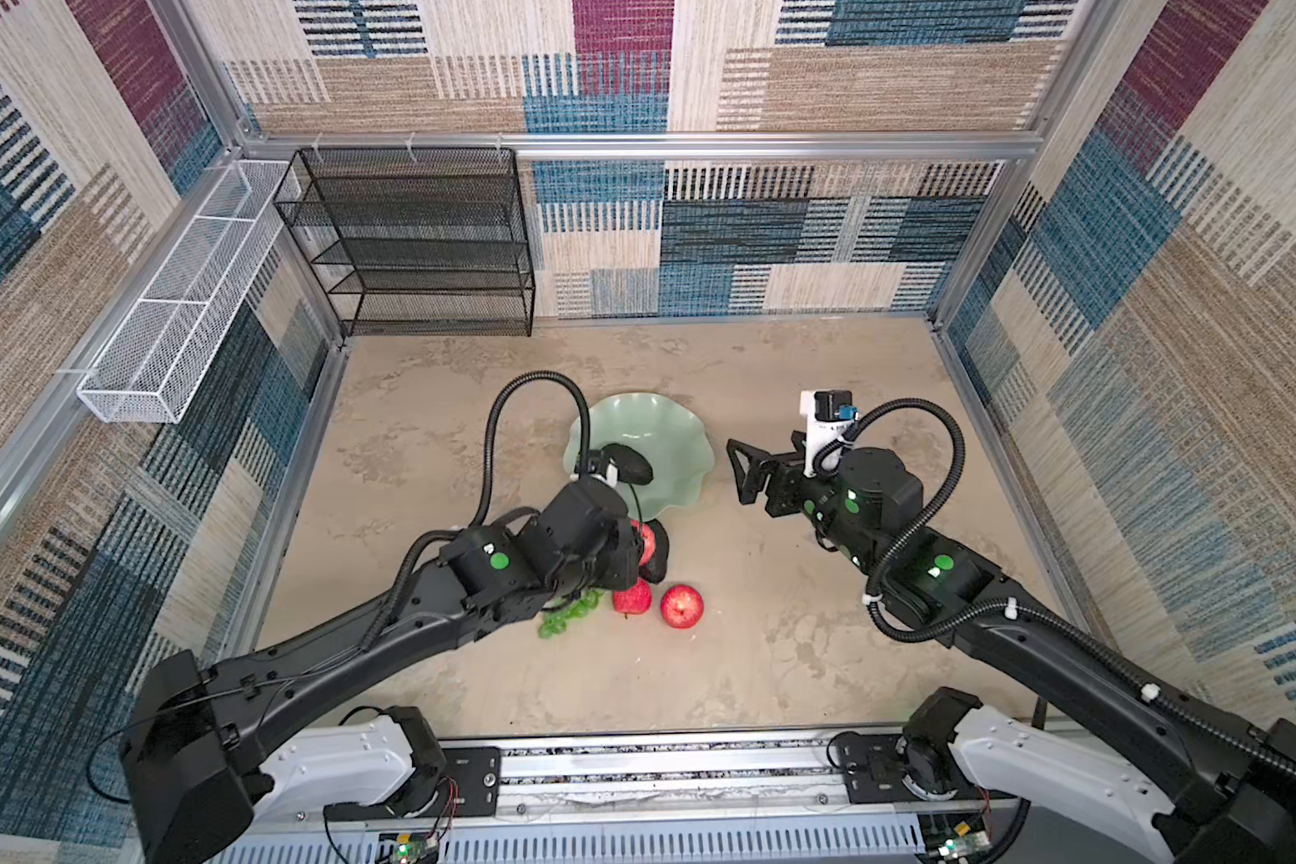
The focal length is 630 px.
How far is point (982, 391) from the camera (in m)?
1.156
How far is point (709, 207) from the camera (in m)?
1.087
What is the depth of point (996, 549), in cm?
93.3
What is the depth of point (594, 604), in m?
0.873
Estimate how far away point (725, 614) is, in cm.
87.7
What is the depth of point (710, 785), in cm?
74.8
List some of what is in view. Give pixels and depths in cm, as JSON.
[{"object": "black wire shelf rack", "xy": [404, 242], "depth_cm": 113.0}, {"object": "aluminium horizontal frame bar", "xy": [752, 142], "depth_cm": 96.8}]
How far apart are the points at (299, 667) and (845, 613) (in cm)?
69.9
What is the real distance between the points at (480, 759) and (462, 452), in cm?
45.5
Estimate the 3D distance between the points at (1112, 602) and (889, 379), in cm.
45.3
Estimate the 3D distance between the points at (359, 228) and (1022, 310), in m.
1.127
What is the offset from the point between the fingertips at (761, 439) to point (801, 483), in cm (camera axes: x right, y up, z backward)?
2.0, -3.9, 9.7
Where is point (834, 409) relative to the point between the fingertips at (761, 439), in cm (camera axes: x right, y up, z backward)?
4.5, 4.1, 12.7
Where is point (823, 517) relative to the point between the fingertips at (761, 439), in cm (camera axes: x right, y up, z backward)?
3.4, -6.9, 12.7
